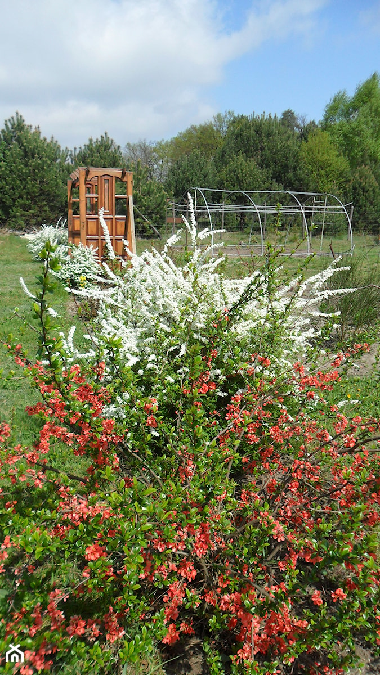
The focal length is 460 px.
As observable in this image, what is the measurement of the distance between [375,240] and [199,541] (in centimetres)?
2003

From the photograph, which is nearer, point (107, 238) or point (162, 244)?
point (107, 238)

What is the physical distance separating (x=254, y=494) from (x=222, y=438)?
0.29 m

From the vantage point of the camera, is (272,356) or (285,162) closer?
(272,356)

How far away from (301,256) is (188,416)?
490 inches

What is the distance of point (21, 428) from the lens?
322 centimetres

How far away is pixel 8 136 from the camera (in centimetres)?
1683

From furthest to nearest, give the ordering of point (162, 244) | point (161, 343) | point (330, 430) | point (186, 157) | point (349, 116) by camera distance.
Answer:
point (349, 116)
point (186, 157)
point (162, 244)
point (330, 430)
point (161, 343)

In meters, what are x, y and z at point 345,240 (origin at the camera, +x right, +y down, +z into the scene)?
(6.61, -4.12, 19.45)

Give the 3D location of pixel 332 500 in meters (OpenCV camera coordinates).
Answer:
(0.60, 0.69, 1.93)

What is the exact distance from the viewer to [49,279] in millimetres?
1428

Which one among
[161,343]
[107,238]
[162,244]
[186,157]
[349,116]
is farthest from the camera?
[349,116]

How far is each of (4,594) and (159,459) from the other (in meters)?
0.78

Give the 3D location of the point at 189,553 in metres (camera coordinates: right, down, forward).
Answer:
(0.00, 0.86, 1.83)

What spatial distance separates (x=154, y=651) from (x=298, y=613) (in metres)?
0.69

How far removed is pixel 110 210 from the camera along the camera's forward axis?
982 centimetres

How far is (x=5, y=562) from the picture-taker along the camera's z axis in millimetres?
2096

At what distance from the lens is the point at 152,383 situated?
2.73m

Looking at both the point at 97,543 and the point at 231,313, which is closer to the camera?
the point at 97,543

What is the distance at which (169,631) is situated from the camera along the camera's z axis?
1.69 m

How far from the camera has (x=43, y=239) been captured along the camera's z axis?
35.5ft

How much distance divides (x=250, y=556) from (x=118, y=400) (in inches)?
38.0

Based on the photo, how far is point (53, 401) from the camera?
6.04 ft
